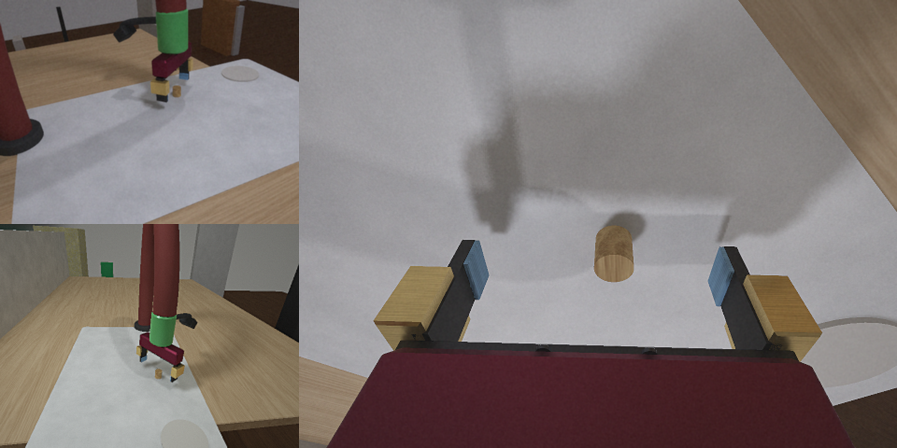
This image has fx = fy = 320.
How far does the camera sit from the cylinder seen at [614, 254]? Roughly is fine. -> 147 mm
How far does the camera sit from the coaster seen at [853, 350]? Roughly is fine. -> 222 mm
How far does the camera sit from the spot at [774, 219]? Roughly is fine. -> 157 mm
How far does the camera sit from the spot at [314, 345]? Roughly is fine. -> 252 mm
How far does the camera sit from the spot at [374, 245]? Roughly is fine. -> 179 mm
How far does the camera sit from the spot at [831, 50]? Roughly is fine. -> 111 mm
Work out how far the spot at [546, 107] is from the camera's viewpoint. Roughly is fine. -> 126 mm
